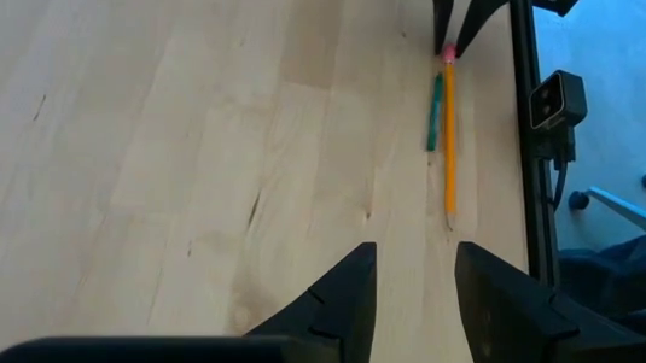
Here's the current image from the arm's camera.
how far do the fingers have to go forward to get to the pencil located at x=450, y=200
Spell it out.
Twenty-two centimetres.
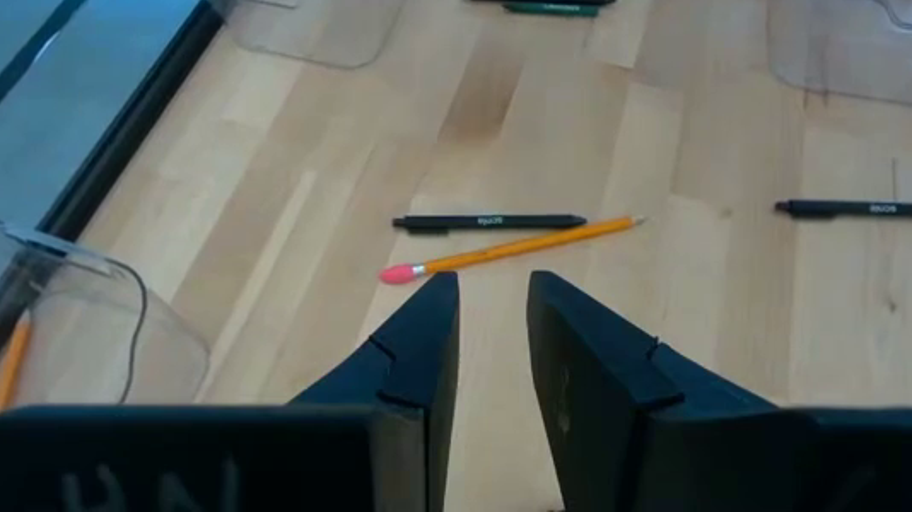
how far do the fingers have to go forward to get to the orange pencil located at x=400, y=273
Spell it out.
Twenty-seven centimetres.
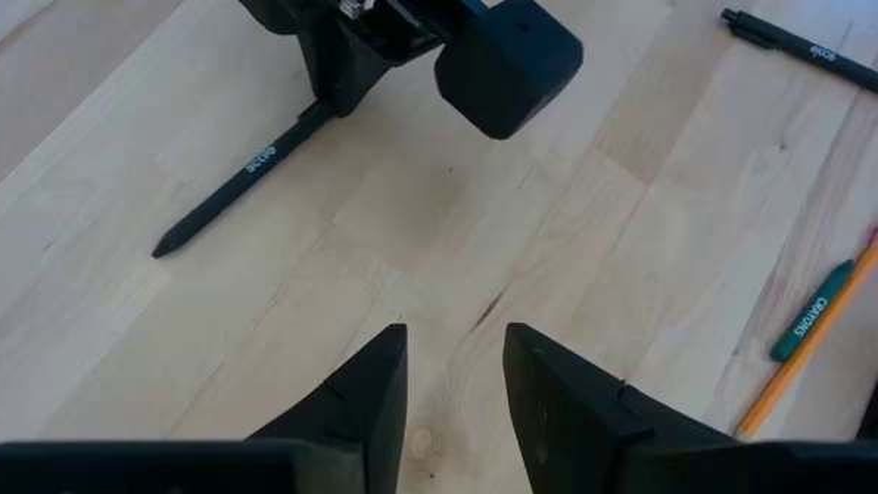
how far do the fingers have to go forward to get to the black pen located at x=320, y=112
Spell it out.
Eighteen centimetres.
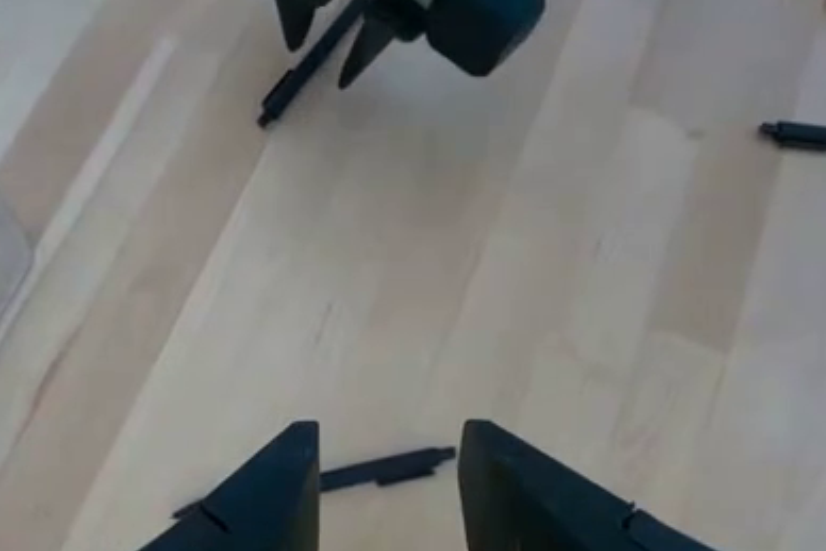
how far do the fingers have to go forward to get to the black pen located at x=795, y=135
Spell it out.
Thirty-two centimetres.
